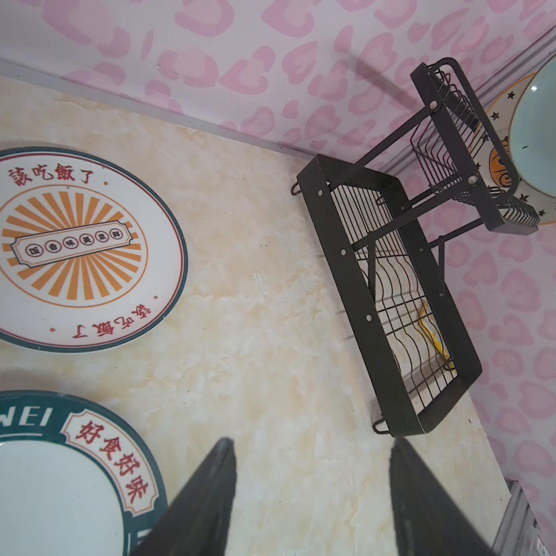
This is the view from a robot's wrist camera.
[request] What distance along the pointing axis separates the jaws from the lettered plate @ (x=55, y=246)? A rough figure will do.
[reply] Approx. 19 cm.
[request] Is the lettered plate @ (x=55, y=246) right of the gripper or left of it?
[reply] Left.
